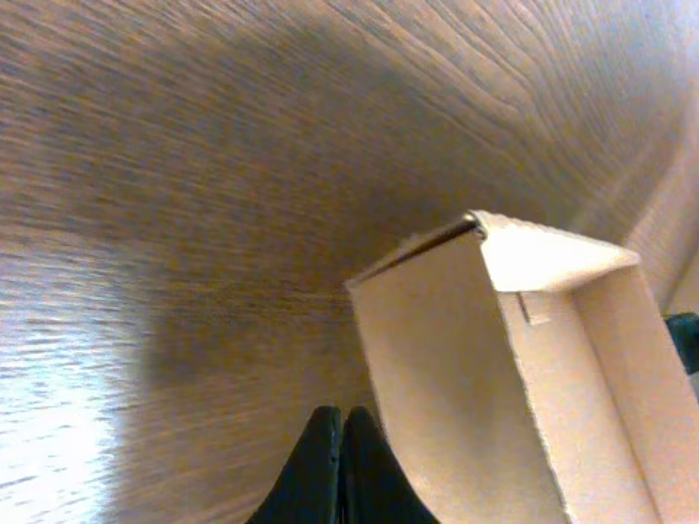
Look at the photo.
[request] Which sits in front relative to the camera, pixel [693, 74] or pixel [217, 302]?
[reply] pixel [217, 302]
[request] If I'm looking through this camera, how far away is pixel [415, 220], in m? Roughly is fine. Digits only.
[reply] 0.16
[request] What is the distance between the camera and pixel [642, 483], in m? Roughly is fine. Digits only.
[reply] 0.24
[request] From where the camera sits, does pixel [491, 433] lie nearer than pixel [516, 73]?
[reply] Yes
